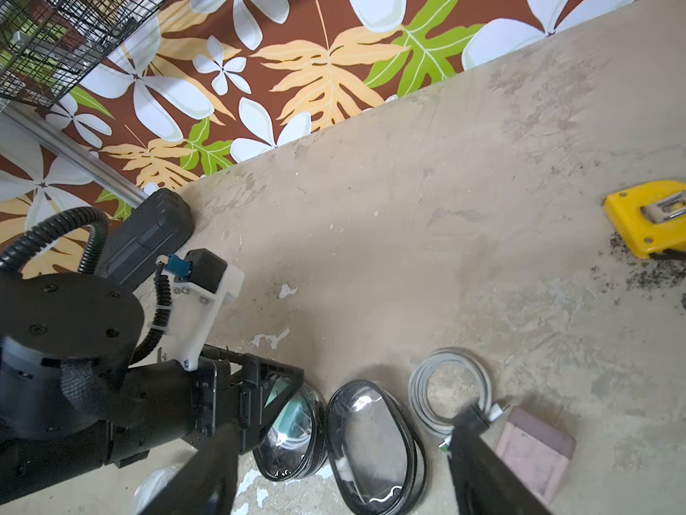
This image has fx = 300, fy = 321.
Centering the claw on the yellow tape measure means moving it 25.2 centimeters to the right and 1.6 centimeters up.
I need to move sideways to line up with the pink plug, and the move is 13.4 centimeters to the right.
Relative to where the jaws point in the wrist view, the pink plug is 11.3 centimeters down.
